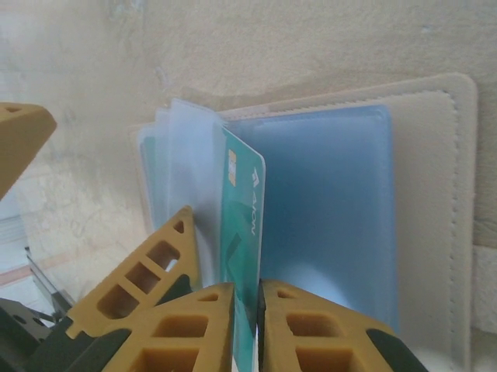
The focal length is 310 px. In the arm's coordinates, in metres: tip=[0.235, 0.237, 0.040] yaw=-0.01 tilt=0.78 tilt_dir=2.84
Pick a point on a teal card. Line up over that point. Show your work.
Teal card: pixel (242, 210)
Spot straight below the gripper: (250, 293)
Gap right in the picture ≈ -0.010 m
Gap up in the picture ≈ 0.023 m
Picture right, in the arm's axes = (cos(yaw), sin(yaw)) = (cos(-0.01), sin(-0.01)) = (1.000, -0.010)
Picture up, in the arm's axes = (-sin(yaw), cos(yaw)) = (0.010, 1.000)
Move = gap right × picture right + gap up × picture up = -0.010 × (1.000, -0.010) + 0.023 × (0.010, 1.000) = (-0.010, 0.023) m
New position = tip + move = (0.235, 0.237) + (-0.010, 0.023) = (0.225, 0.260) m
Distance to move = √((-0.010)² + 0.023²) = 0.025 m
Lined up before the move (within 0.02 m)? 0.025 ≥ 0.02, so no
